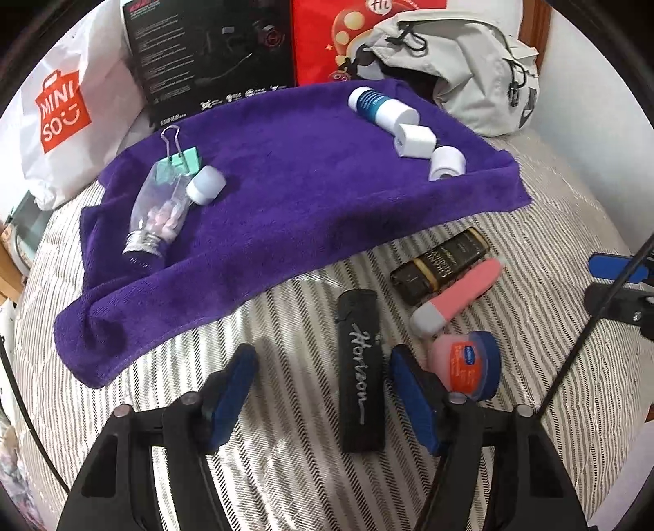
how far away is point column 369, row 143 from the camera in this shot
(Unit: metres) 0.203 metres.
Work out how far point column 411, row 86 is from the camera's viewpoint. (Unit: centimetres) 25.1 centimetres.
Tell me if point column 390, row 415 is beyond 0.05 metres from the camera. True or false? True.
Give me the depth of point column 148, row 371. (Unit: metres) 0.114 metres.
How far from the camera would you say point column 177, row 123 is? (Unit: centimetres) 18.9 centimetres.
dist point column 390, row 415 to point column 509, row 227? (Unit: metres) 0.172 metres.
